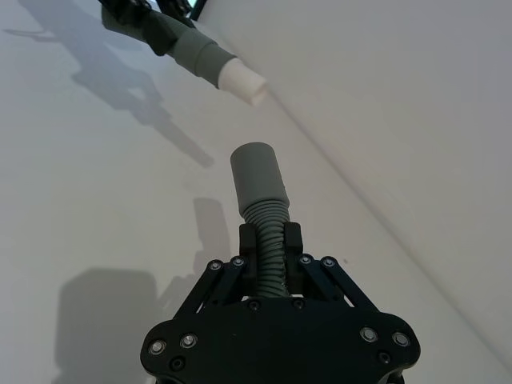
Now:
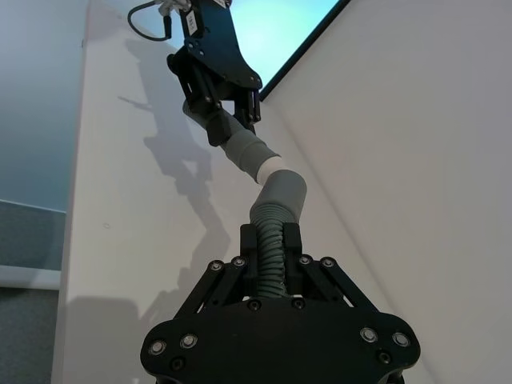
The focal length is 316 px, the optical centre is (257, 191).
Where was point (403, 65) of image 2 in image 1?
out of view
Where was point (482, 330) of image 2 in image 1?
[453, 209]
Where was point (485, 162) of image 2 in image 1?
[440, 37]
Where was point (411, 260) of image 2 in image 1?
[378, 158]
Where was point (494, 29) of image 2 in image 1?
out of view
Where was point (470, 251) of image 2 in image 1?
[434, 135]
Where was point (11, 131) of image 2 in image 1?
out of view
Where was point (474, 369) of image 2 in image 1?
[448, 245]
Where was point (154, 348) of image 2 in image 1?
on the gripper
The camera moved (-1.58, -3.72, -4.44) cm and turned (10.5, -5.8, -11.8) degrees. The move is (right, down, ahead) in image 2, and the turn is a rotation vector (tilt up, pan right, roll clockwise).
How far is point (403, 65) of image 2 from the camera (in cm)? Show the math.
Same point in image 1: out of view, so can't triangulate
Estimated depth ≈ 72.6 cm
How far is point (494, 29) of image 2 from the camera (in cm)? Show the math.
Same point in image 1: out of view, so can't triangulate
Estimated depth ≈ 60.0 cm
